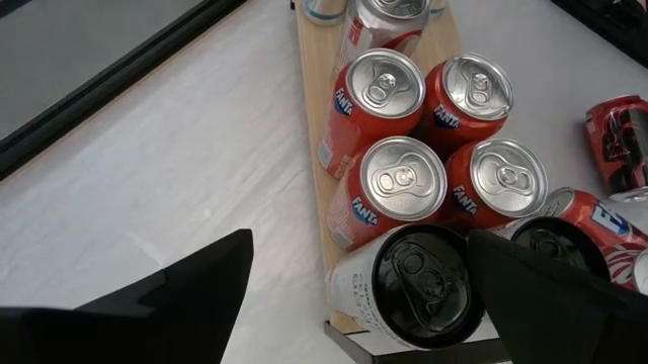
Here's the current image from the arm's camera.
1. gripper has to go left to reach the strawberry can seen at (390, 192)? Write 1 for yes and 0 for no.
0
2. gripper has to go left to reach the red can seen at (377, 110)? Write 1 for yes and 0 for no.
0
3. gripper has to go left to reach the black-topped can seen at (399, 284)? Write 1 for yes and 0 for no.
0
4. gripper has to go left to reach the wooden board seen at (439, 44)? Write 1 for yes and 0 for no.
0
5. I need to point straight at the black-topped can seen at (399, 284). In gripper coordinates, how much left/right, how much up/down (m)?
right by 0.022 m; down by 0.036 m
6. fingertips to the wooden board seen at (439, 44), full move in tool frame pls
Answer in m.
right by 0.125 m; up by 0.080 m; forward by 0.330 m
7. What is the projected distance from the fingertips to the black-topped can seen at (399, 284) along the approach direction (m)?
0.025 m
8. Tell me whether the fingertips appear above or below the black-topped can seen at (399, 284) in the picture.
above
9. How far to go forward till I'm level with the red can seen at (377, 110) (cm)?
11.7 cm
